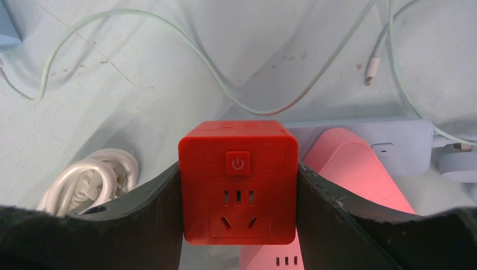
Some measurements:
Robot gripper question: is the red cube socket more than 2 cm from the fingertips in a straight line? Yes or no?

yes

quick depth q: does the pale blue power strip need to go farther from the cam or closer to the cam to get to the red cube socket?

closer

In the camera image, is the red cube socket up or down from the pale blue power strip?

down

